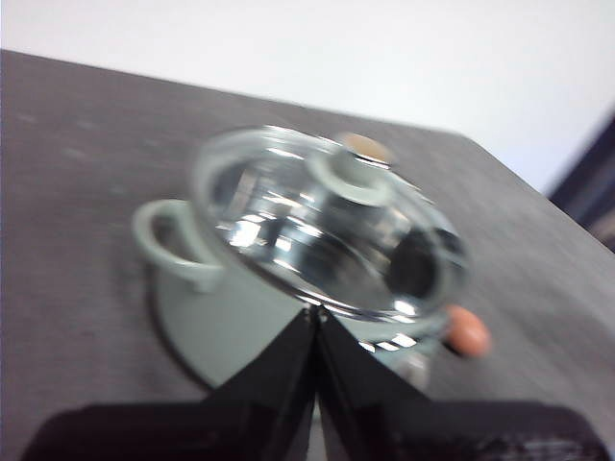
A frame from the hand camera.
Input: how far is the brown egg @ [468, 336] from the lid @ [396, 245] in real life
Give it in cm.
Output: 13.7 centimeters
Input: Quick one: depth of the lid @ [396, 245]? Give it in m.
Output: 0.433 meters
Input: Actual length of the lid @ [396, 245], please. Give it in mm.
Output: 234 millimeters
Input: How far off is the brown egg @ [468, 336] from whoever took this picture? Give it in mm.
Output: 473 millimeters
